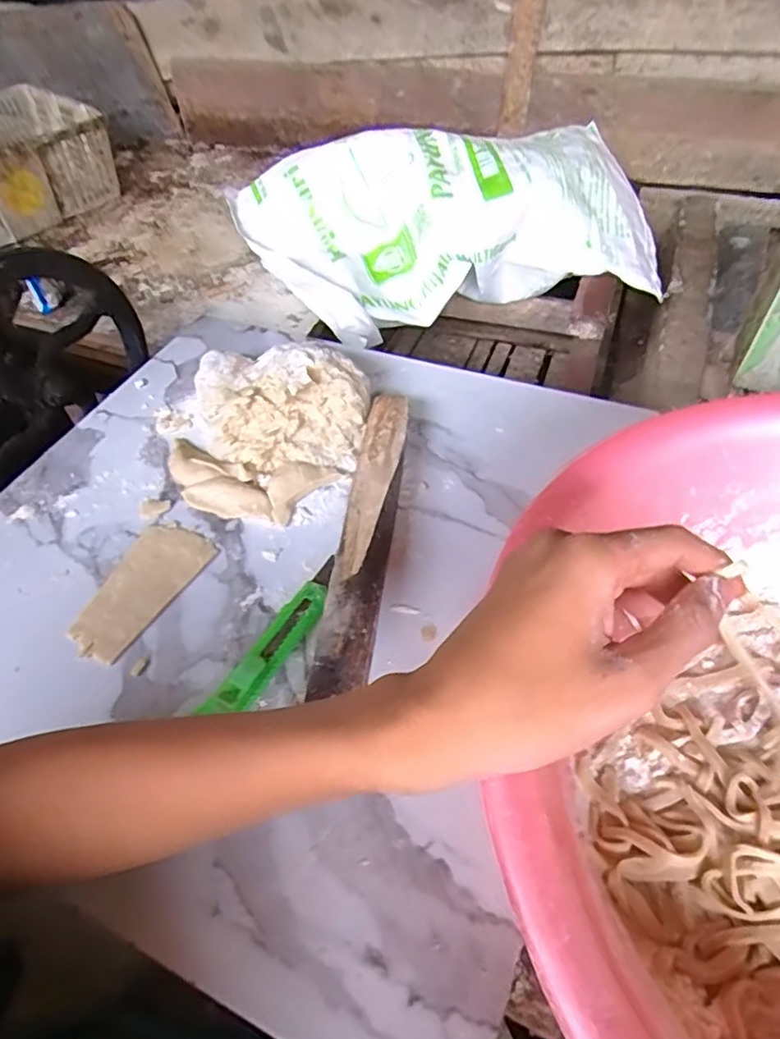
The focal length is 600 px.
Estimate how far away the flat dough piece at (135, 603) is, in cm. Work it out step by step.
Edge pixels: (197, 532), (81, 655)
Actual size ≈ 12.1 cm
Size in the image = √((197 - 81)² + (655 - 532)²) = 169 px
Depth = focal length · actual size / size in the image = 600 · 12.1 / 169 = 43.0 cm
